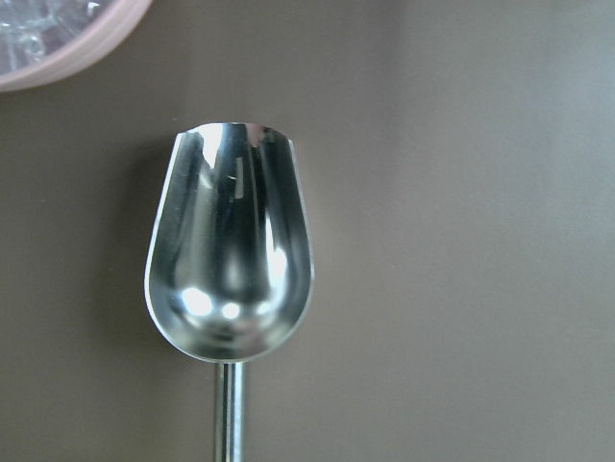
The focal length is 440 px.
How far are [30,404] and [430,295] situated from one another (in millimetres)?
280

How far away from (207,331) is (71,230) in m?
0.112

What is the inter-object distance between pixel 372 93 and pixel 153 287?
0.184 metres

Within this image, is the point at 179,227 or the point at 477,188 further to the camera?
the point at 477,188

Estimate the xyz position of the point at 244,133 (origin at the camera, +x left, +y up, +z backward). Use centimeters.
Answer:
(4.1, 6.1, -28.1)

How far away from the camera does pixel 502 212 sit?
12.09 inches

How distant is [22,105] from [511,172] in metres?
0.322

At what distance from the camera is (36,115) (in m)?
0.279

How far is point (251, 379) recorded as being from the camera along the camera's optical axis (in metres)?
0.305

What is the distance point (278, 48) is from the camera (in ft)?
0.938

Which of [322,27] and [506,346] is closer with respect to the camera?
[322,27]

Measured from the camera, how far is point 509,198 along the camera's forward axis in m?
0.307

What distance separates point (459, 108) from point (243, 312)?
19.5cm

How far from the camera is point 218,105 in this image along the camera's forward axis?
287 mm

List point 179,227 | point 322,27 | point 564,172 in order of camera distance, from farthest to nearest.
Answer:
point 564,172
point 322,27
point 179,227

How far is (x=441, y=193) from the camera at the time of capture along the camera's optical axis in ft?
0.994

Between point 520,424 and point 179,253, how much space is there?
27.1 cm

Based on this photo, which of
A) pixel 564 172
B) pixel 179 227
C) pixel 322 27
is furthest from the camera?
pixel 564 172

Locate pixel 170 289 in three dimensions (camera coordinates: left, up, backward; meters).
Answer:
(0.082, -0.035, -0.262)

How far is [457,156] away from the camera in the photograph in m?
0.301

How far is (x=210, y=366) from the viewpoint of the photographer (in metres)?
0.302

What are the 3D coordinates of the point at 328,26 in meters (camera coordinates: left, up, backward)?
(-0.013, 0.131, -0.287)
